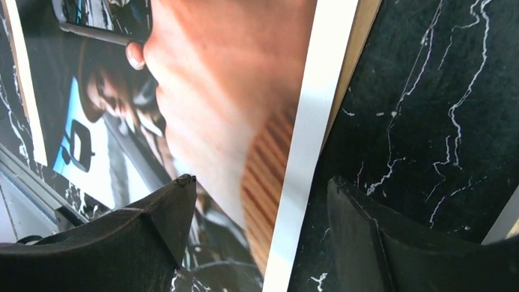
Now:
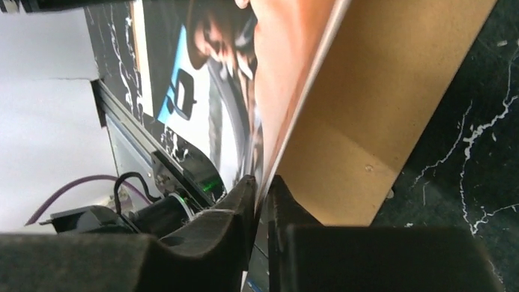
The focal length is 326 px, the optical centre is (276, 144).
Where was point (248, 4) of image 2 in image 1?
[144, 66]
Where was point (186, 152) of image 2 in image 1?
[95, 208]
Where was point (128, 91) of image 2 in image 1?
[22, 143]
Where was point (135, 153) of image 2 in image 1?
[35, 209]
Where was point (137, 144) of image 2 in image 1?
[38, 199]
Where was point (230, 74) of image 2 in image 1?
[131, 130]
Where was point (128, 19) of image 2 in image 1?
[15, 66]
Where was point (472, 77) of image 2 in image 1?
[359, 141]
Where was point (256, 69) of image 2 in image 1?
[165, 127]
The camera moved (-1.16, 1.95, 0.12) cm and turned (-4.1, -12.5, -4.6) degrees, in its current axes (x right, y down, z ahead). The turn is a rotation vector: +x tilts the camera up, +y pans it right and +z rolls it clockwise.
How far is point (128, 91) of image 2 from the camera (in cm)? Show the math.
Same point in image 1: (22, 143)
Lens distortion: small
Without the rotation = (22, 143) rotated by (4.1, 12.5, 4.6) degrees = (122, 106)
Parallax in y = 106 - 91 = 15 px
Pixels from centre = 106 - 144 = -38 px
Depth = (focal length * move down - pixels from centre * move ahead) / parallax = (326 * 1.95 - (-38) * 0.12) / 15 = (635.7 - (-4.56)) / 15 = 640.26 / 15 = 42.7 cm
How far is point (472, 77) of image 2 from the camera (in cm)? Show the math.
Same point in image 1: (359, 141)
Lens distortion: small
Without the rotation = (359, 141) rotated by (4.1, 12.5, 4.6) degrees = (442, 127)
Parallax in y = 127 - 77 = 50 px
Pixels from centre = 127 - 144 = -17 px
Depth = (focal length * move down - pixels from centre * move ahead) / parallax = (326 * 1.95 - (-17) * 0.12) / 50 = (635.7 - (-2.04)) / 50 = 637.74 / 50 = 12.8 cm
